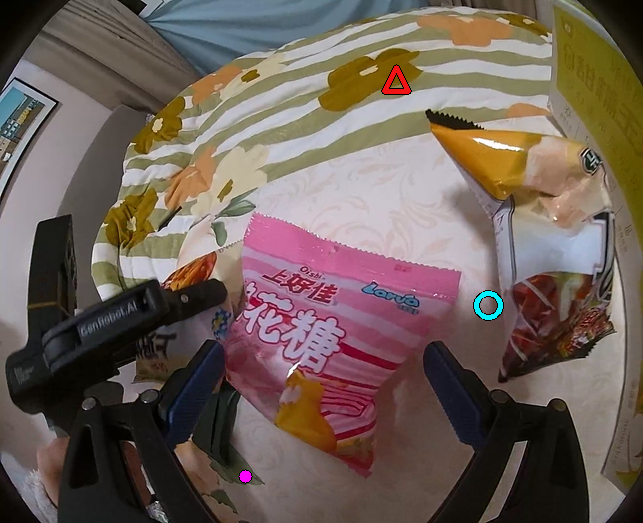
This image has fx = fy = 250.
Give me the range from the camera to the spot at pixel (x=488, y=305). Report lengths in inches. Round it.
5 in from the camera.

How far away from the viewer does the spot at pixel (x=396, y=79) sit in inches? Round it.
Maybe 15 in.

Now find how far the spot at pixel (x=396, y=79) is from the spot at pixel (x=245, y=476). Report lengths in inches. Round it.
That's roughly 27 in.

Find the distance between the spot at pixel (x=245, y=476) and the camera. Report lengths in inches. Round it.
Its depth is about 6 in.

